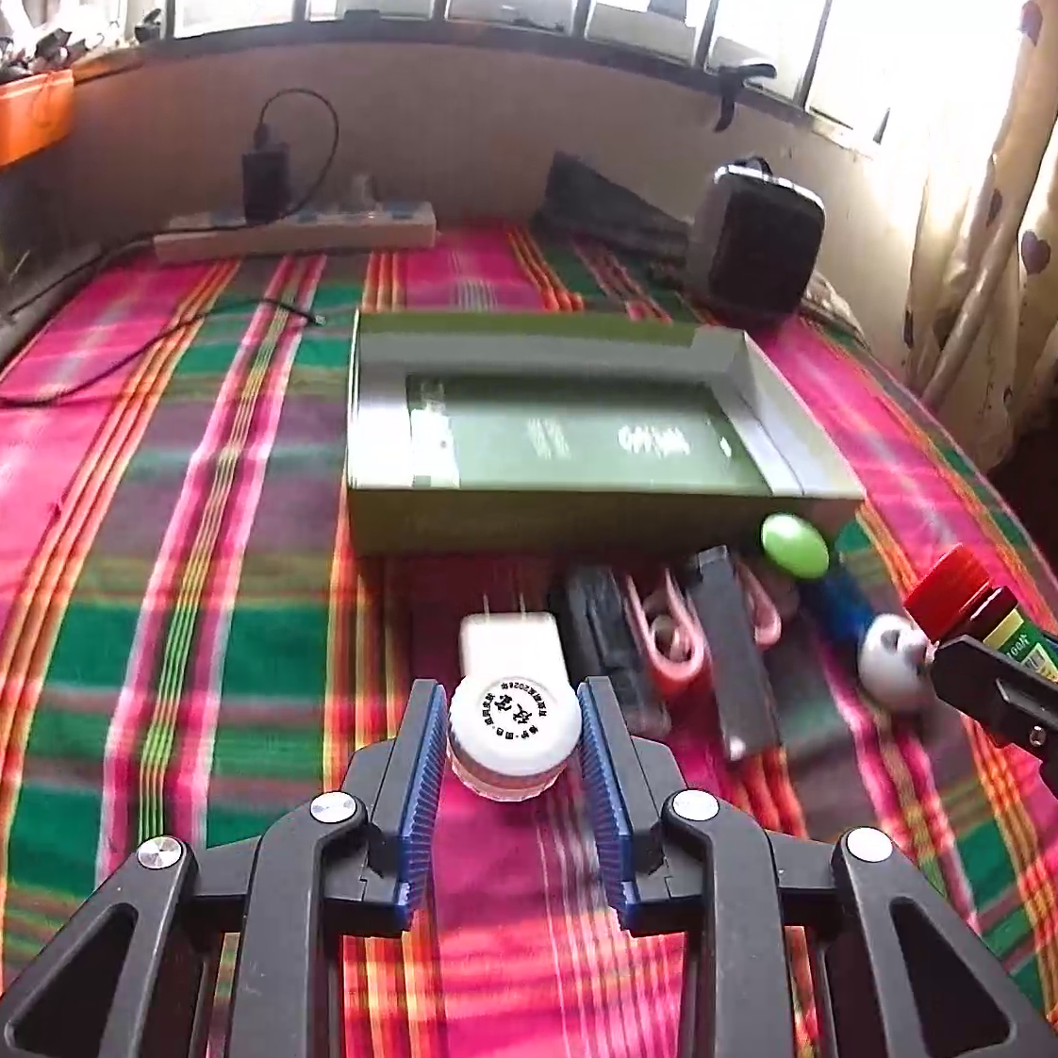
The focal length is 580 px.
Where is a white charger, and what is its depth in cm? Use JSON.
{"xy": [507, 652], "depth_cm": 18.2}
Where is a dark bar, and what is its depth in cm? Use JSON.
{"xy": [734, 661], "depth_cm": 19.2}
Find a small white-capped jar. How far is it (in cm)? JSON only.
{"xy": [514, 724], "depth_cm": 10.9}
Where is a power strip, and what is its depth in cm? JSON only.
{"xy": [300, 232], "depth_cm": 42.0}
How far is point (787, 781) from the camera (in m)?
0.180
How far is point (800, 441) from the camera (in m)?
0.293
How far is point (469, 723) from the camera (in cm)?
10.8
